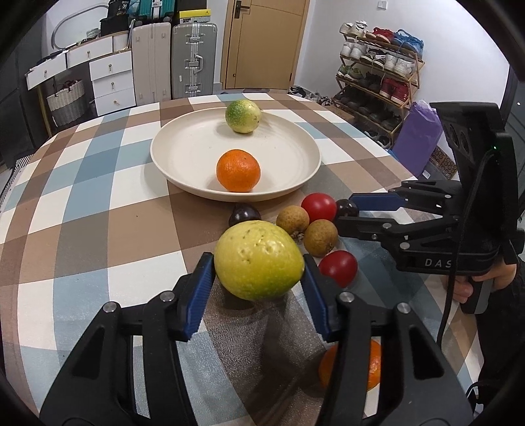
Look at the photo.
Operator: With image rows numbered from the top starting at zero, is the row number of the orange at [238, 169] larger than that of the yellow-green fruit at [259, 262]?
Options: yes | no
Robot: no
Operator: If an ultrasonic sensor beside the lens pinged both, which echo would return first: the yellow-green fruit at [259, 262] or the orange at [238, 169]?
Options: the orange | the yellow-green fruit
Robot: the yellow-green fruit
